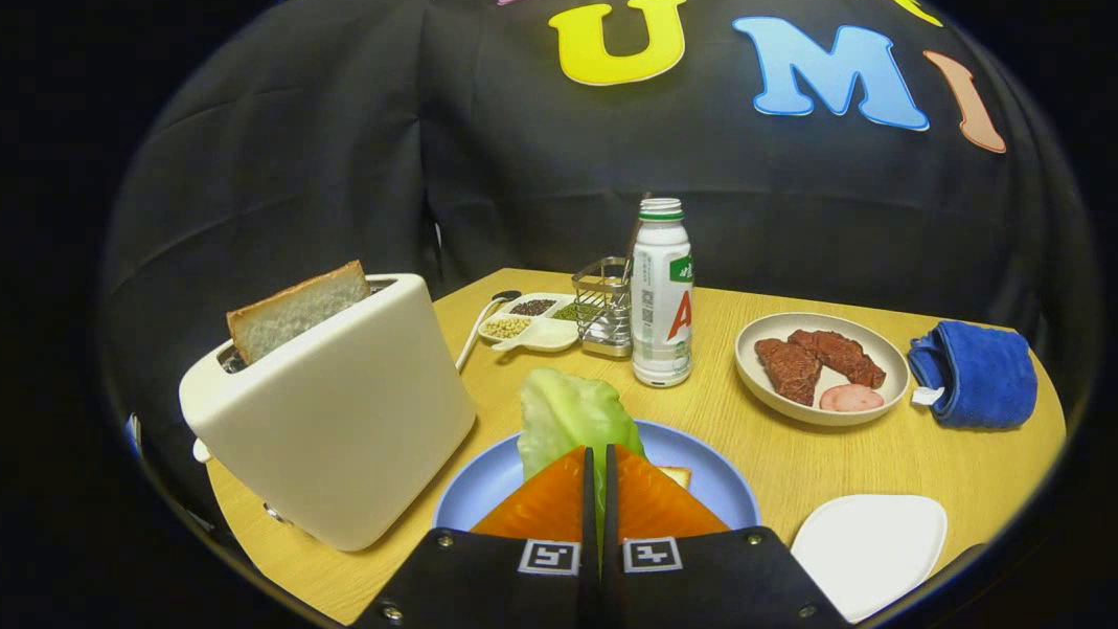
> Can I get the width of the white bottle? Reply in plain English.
The real width of the white bottle is roughly 57 millimeters.
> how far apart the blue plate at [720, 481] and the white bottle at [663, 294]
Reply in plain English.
Straight-line distance, the blue plate to the white bottle: 186 millimeters.
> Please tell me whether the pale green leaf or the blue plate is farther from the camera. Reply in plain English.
Between the pale green leaf and the blue plate, the greater distance from the camera belongs to the blue plate.
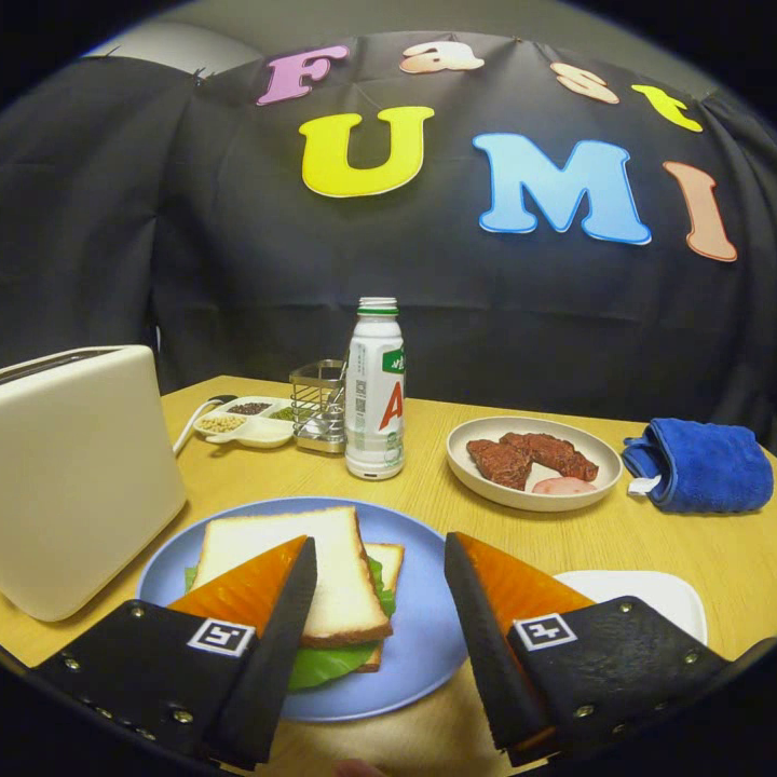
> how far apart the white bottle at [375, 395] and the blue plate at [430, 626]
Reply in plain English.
Straight-line distance, the white bottle to the blue plate: 238 millimeters.
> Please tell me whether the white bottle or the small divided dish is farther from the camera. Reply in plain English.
Between the white bottle and the small divided dish, the greater distance from the camera belongs to the small divided dish.
